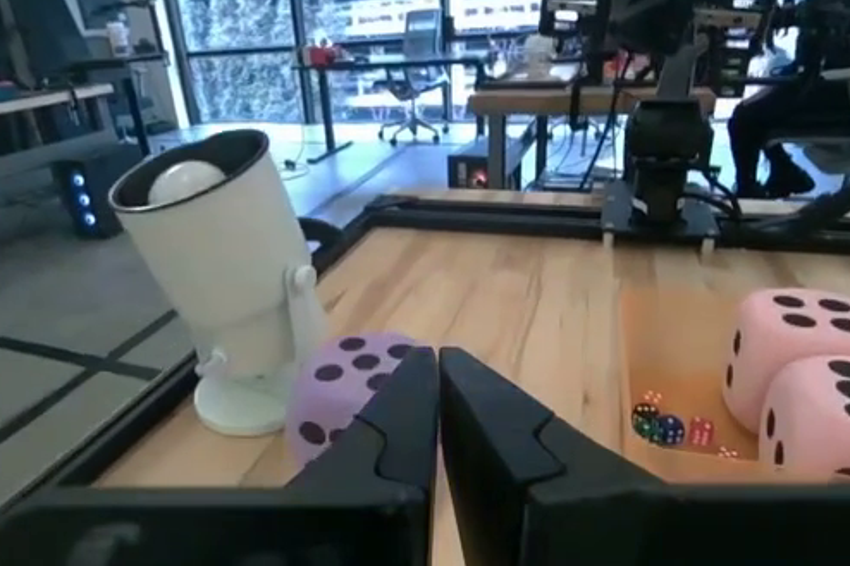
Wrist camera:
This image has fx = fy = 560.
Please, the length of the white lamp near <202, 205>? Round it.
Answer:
0.21 m
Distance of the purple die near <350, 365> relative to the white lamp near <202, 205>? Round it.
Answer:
0.13 m
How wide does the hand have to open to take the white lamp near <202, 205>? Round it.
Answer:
0.09 m
